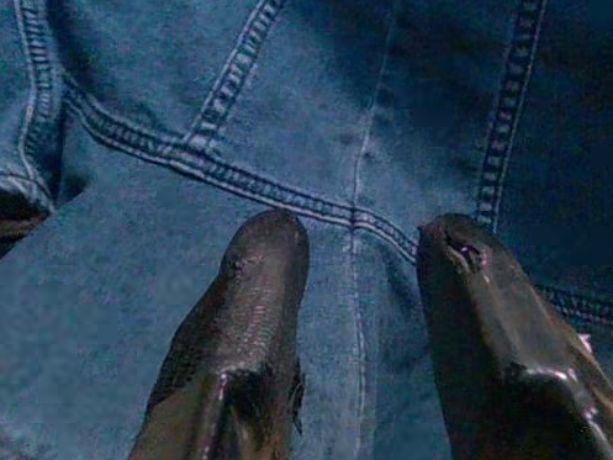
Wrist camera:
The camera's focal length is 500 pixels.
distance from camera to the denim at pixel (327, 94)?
Maybe 0.204 m.

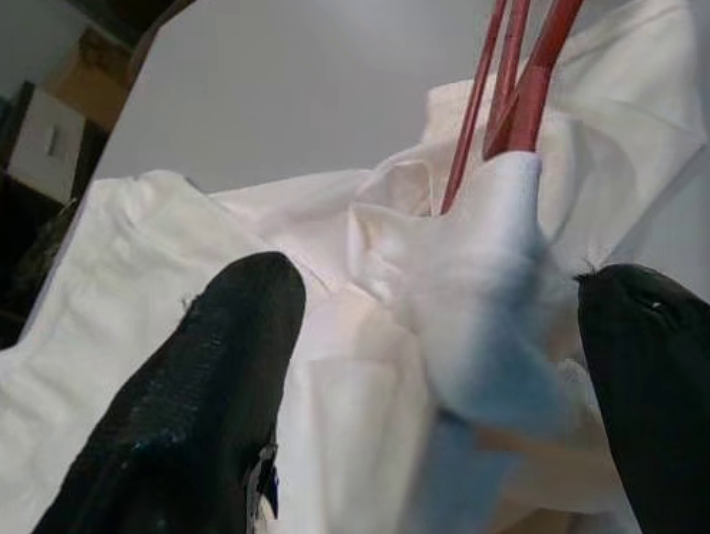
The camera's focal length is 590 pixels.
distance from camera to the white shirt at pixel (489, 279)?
Maybe 0.086 m.

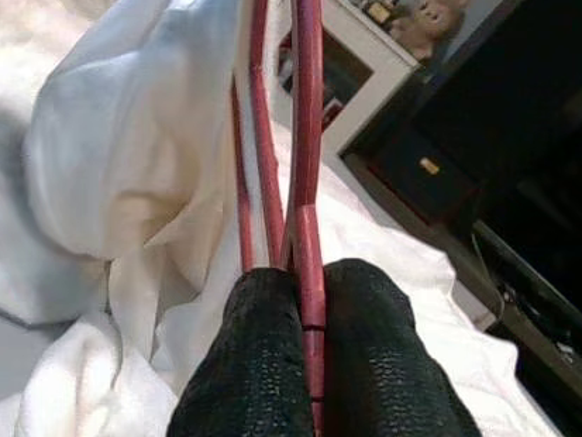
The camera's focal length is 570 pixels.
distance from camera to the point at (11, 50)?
Maybe 0.399 m.

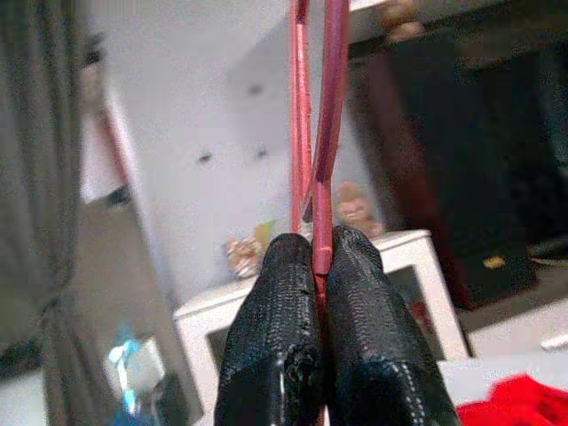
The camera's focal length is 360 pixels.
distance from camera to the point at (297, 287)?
Maybe 0.068 m.

